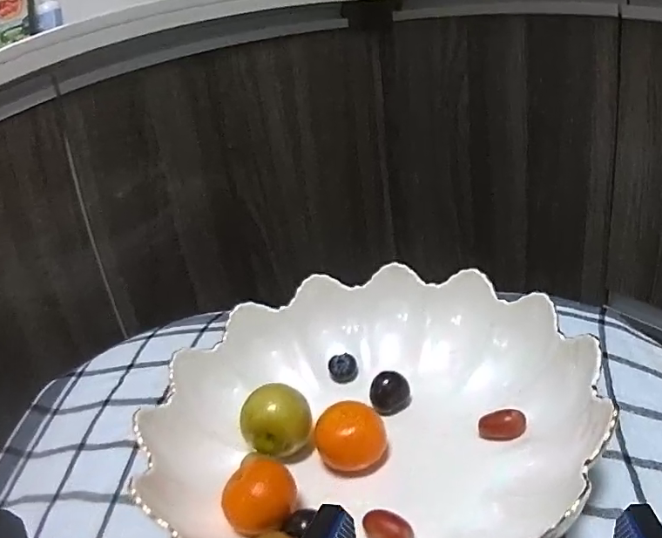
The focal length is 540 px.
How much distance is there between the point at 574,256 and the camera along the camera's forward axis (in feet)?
1.905

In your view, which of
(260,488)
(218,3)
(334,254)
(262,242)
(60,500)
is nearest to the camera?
(260,488)

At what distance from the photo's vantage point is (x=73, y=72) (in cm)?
54.0

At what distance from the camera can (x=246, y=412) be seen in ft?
1.090

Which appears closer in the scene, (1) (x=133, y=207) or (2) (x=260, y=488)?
(2) (x=260, y=488)

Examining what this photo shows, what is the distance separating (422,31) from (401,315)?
1.447 feet

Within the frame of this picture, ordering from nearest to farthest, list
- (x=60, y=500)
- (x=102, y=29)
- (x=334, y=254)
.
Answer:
(x=60, y=500), (x=102, y=29), (x=334, y=254)

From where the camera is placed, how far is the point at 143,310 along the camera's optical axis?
672mm

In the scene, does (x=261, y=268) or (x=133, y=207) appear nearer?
(x=133, y=207)

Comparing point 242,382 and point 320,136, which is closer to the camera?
point 242,382

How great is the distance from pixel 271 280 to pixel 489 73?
0.403 meters

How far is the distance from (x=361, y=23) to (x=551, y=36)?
309 millimetres

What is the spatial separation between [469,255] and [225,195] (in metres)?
0.345

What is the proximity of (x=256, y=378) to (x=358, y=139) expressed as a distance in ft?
1.598

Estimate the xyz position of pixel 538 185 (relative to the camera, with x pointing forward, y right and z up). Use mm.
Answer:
(594, 237, 104)

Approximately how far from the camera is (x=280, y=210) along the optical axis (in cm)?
75.1

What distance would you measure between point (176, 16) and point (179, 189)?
0.703 ft

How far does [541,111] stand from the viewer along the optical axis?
0.554 metres

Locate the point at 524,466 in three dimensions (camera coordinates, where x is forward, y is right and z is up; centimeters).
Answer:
(28.7, 11.2, -11.6)

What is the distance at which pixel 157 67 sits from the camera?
23.47 inches

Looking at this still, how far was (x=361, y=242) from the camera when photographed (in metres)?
0.846

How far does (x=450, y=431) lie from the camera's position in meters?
0.336

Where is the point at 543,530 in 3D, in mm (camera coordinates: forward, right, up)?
(200, 89, -114)
